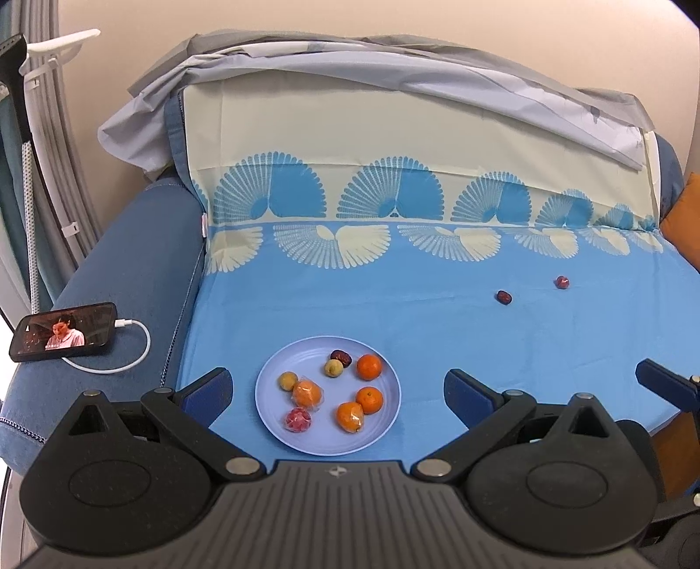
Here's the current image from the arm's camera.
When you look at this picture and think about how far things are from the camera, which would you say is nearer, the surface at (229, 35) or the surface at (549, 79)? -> surface at (229, 35)
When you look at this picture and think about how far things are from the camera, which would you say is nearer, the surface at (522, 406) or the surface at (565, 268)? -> surface at (522, 406)
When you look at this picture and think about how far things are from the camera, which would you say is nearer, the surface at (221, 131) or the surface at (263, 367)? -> surface at (263, 367)
